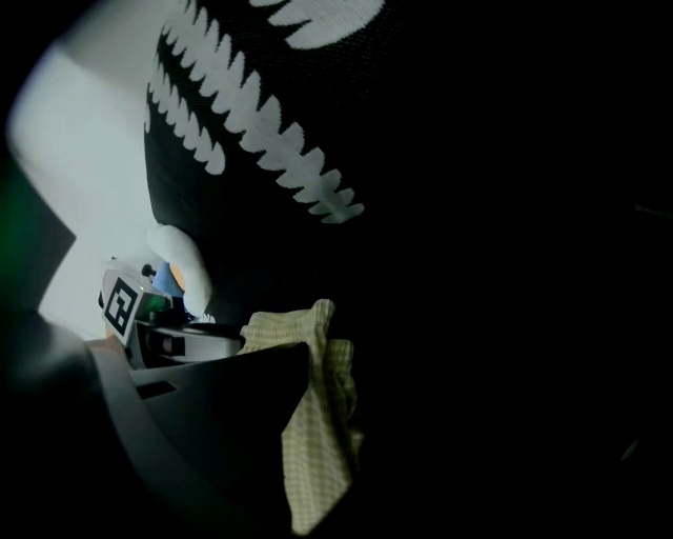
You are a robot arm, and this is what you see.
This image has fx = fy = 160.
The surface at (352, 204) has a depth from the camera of 11.5 cm.
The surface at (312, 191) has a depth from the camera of 11.3 cm.
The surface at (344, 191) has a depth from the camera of 10.7 cm.
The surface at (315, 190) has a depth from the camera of 11.1 cm.
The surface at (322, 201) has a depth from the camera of 12.0 cm.
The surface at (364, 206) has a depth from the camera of 11.3 cm.
